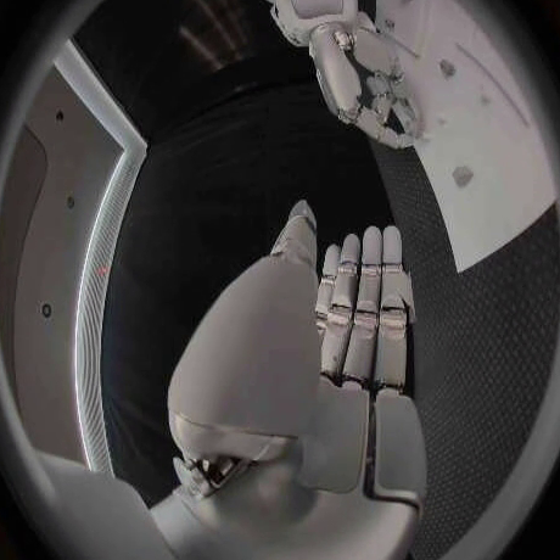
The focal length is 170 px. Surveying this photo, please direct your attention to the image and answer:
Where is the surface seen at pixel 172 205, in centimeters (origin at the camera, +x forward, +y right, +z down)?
(92.4, -72.3, -39.9)

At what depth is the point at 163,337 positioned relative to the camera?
0.722 meters

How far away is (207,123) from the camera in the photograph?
106.5 cm

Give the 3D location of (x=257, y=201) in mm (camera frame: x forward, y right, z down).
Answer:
(768, -110, -308)

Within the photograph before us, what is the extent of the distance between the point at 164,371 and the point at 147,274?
49.4 cm

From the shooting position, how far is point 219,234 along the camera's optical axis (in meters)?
0.779

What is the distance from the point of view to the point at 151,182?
1.072 m

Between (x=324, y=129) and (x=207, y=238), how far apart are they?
31.98 inches

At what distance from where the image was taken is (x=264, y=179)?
788mm

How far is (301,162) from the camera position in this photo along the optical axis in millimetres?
751

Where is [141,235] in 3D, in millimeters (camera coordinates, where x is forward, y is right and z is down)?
(934, -1006, -255)

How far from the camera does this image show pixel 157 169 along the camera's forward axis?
109.2 centimetres

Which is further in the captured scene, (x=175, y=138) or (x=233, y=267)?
(x=175, y=138)

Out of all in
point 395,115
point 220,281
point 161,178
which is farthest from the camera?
point 161,178

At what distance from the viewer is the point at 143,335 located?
2.454 feet

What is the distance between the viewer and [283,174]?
75.7 centimetres

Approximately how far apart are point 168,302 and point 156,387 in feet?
1.260

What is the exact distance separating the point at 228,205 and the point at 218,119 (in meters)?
0.793

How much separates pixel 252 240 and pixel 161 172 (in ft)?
3.646

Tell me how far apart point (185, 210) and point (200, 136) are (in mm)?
604

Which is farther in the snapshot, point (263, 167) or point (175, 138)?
point (175, 138)

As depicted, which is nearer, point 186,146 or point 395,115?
point 395,115

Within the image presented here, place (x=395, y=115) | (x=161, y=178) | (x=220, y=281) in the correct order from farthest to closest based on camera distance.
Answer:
(x=161, y=178) > (x=220, y=281) > (x=395, y=115)
